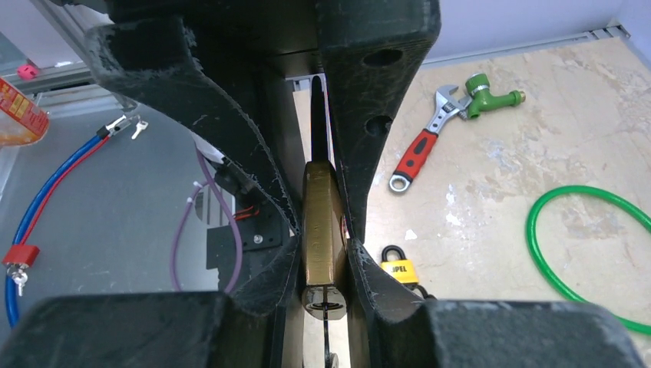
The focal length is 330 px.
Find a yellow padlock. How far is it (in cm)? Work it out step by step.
Location: (398, 268)
Edges: (383, 249), (417, 284)
Span in the image = √((417 - 383)² + (284 - 249)²) = 49 px
Real span ≈ 6.6 cm
Depth = focal length × real span / span in the image = 330 × 6.6 / 49 = 44.4 cm
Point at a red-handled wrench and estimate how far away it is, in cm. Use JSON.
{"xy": [451, 106], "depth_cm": 59.7}
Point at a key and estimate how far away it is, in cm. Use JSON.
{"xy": [143, 124], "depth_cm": 63.9}
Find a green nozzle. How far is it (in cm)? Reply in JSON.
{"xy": [487, 103], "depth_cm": 58.4}
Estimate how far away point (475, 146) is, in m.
0.567
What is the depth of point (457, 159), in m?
0.557
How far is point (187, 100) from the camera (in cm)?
7.6
